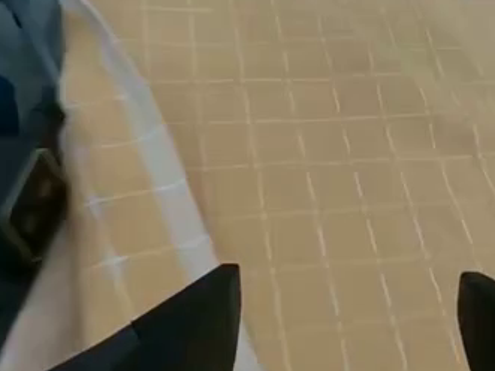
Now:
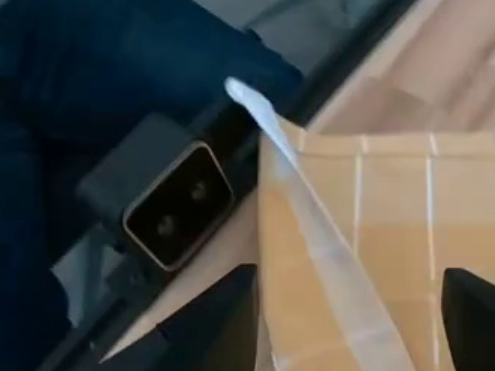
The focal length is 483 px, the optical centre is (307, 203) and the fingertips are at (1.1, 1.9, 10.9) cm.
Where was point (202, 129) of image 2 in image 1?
[33, 132]
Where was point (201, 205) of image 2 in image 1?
[49, 201]
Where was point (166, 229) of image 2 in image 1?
[30, 226]
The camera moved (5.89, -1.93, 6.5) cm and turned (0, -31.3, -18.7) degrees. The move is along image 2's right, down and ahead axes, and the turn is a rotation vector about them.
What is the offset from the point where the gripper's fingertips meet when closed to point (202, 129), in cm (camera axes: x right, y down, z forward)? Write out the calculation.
Same point in image 1: (33, 132)
Lens distortion: small
Without the rotation = (33, 132) rotated by (0, 31.3, 18.7) degrees = (349, 107)
Parallax in x = 349 - 202 = 147 px
Pixels from centre = 349 - 307 = 42 px
Depth = (focal length * move right - pixels from centre * move ahead) / parallax = (483 * 5.89 - 42 * 6.5) / 147 = (2844.87 - 273) / 147 = 2571.87 / 147 = 17.5 cm
Right of the camera = (x - centre x) * depth / focal length = (202 - 307) * 17.5 / 483 = -3.8 cm
Down from the camera = (y - centre y) * depth / focal length = (129 - 203) * 17.5 / 483 = -2.7 cm
Offset = (right, down, depth) - fingertips = (-3.8, -2.7, 17.5) - (1.1, 1.9, 10.9) = (-4.9, -4.6, 6.6) cm
Would closing now pinch that exact spot? no
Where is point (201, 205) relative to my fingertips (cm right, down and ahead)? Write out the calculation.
Same point in image 1: (49, 201)
Lens distortion: small
Without the rotation = (49, 201) rotated by (0, 31.3, 18.7) degrees = (342, 169)
Parallax in x = 342 - 201 = 141 px
Pixels from centre = 342 - 307 = 35 px
Depth = (focal length * move right - pixels from centre * move ahead) / parallax = (483 * 5.89 - 35 * 6.5) / 141 = (2844.87 - 227.5) / 141 = 2617.37 / 141 = 18.6 cm
Right of the camera = (x - centre x) * depth / focal length = (201 - 307) * 18.6 / 483 = -4.1 cm
Down from the camera = (y - centre y) * depth / focal length = (205 - 203) * 18.6 / 483 = 0.1 cm
Offset = (right, down, depth) - fingertips = (-4.1, 0.1, 18.6) - (1.1, 1.9, 10.9) = (-5.2, -1.8, 7.7) cm
Would closing now pinch that exact spot? no
